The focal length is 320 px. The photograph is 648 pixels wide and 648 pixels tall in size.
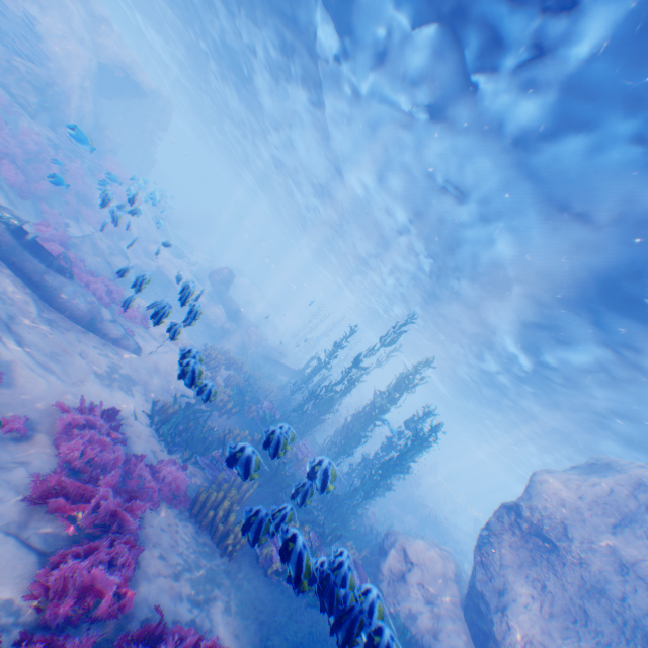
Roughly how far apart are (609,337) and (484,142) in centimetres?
836

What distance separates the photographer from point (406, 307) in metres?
29.6

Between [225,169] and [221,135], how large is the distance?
1871cm

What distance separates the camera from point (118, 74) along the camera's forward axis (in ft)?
73.4

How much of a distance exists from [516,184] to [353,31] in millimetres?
7427

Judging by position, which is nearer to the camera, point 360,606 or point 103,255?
point 360,606

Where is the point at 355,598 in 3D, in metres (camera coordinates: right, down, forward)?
(0.43, 3.73, 4.39)

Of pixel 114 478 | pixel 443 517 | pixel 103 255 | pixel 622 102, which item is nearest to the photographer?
pixel 114 478

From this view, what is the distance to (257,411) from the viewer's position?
1326 centimetres

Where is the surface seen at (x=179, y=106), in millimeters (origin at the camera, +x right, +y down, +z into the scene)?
(-20916, -31484, 46969)

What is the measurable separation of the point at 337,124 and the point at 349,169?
285cm

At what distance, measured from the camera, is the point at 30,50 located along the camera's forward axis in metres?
16.2

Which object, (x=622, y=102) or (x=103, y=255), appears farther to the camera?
(x=103, y=255)

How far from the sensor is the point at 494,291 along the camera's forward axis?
51.3ft

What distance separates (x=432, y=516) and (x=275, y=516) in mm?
24795

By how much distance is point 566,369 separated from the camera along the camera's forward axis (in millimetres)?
15625

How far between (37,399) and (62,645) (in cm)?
471

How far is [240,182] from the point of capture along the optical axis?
5353 cm

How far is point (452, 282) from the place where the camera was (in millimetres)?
18641

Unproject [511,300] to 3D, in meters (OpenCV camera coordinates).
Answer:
(8.72, -1.10, 15.04)

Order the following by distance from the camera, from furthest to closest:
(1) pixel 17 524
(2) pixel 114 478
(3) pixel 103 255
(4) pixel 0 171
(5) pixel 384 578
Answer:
(3) pixel 103 255, (4) pixel 0 171, (5) pixel 384 578, (2) pixel 114 478, (1) pixel 17 524

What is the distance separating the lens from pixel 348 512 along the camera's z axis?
11938 millimetres

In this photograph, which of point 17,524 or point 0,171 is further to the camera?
point 0,171
